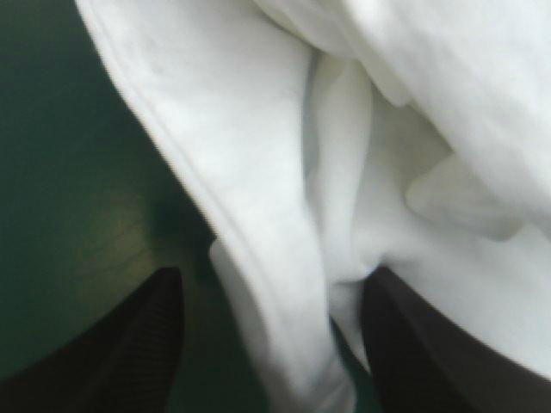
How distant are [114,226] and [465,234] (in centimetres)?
10.8

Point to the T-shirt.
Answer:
(285, 258)

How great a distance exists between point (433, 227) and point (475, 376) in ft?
0.208

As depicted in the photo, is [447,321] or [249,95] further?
[249,95]

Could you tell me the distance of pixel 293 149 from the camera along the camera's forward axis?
0.124 m

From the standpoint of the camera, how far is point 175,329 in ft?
0.360

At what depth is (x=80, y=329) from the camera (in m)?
0.139

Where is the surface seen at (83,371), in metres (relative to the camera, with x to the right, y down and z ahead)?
(-0.030, 0.030, 0.069)

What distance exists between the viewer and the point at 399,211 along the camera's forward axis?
0.127 meters

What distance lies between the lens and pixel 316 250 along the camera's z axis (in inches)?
4.78

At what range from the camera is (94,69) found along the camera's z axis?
5.10 inches

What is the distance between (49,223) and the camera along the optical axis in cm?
13.8

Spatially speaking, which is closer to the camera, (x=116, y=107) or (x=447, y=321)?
(x=447, y=321)

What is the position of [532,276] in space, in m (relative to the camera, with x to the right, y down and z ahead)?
(0.077, 0.027, 0.128)

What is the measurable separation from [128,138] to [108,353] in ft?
0.242

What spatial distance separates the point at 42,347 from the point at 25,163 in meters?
0.060

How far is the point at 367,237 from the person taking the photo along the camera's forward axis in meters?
0.125
